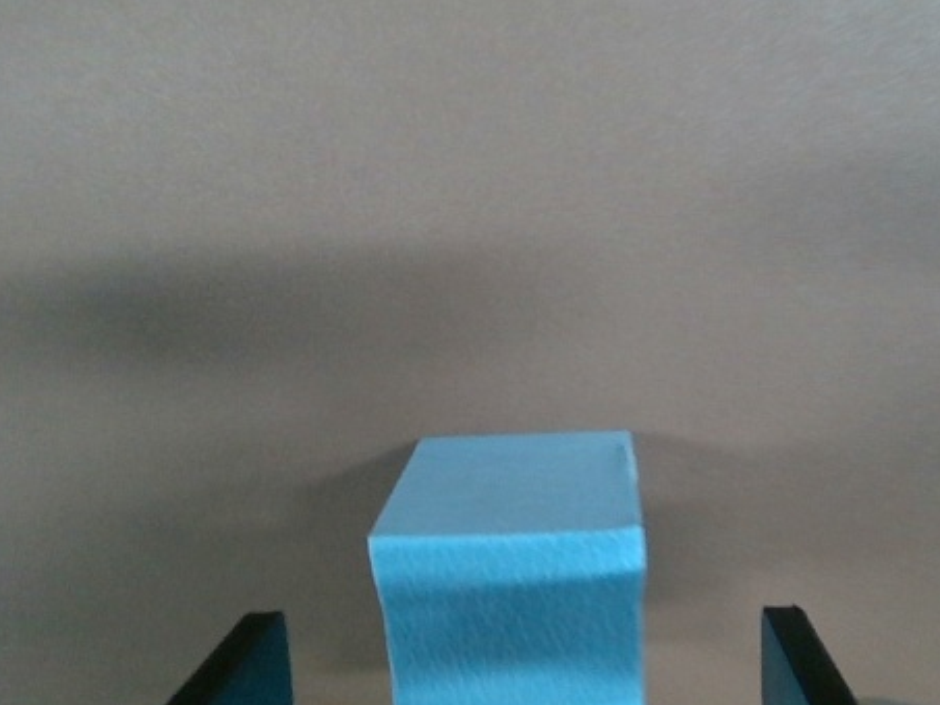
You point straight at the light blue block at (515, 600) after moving 0.1 in left and 0.4 in up.
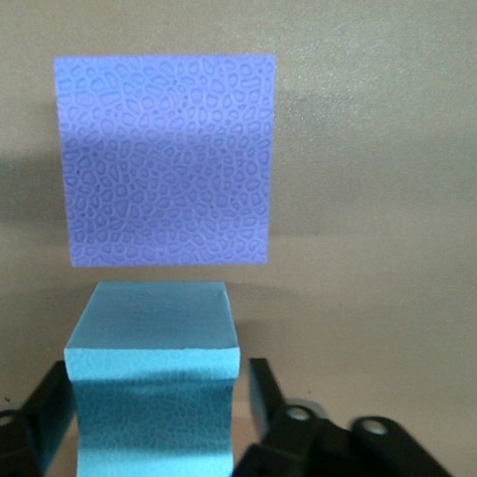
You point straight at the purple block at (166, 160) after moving 0.2 in right and 3.5 in up.
